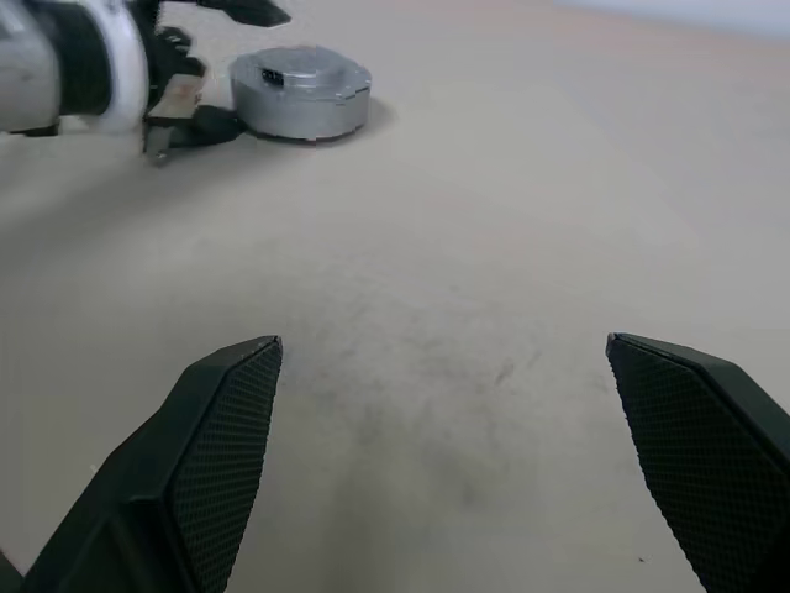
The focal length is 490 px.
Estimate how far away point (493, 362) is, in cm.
17.2
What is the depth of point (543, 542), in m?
0.12
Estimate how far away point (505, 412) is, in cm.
15.6
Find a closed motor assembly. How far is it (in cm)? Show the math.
Pixel: (299, 89)
Edges: (232, 93), (369, 93)
Size in the image = 369 − 232 = 137 px
Physical size ≈ 8.6 cm
Distance = focal length × physical size ÷ size in the image = 490 × 8.6 ÷ 137 = 30.8 cm
